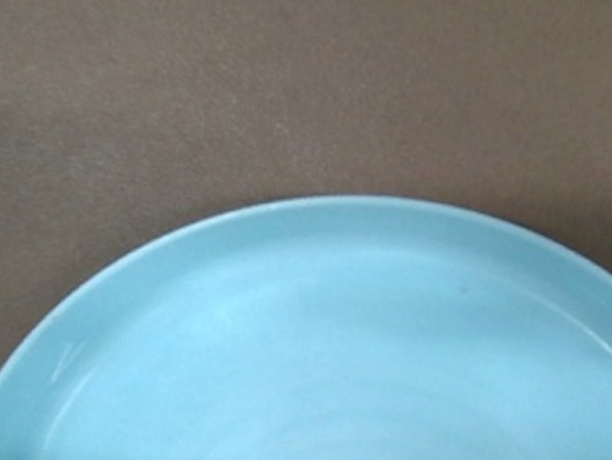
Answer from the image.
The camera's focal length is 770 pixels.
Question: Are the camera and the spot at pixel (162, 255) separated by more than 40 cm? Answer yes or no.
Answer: no

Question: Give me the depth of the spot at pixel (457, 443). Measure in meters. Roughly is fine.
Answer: 0.16 m

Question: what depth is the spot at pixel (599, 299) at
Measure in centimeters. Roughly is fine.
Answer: 15 cm

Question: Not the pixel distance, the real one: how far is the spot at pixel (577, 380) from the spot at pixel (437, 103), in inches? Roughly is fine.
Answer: 3 in

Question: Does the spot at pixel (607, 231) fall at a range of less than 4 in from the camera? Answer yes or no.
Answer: no

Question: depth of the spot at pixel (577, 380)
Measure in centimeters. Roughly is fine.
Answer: 16 cm

